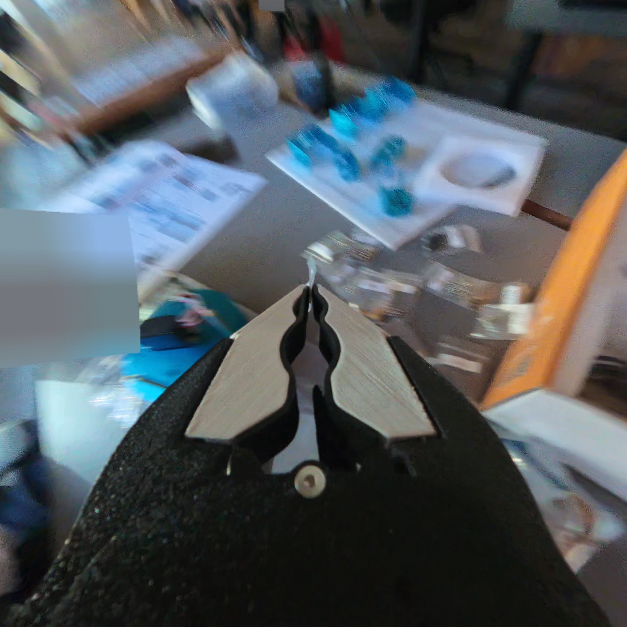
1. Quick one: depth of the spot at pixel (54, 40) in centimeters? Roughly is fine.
206 cm, roughly.
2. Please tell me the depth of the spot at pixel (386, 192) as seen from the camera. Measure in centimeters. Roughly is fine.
36 cm or so.
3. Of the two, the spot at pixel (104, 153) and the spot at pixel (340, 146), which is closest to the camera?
Should be the spot at pixel (340, 146).
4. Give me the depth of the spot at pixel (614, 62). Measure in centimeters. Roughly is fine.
The spot at pixel (614, 62) sits about 167 cm away.
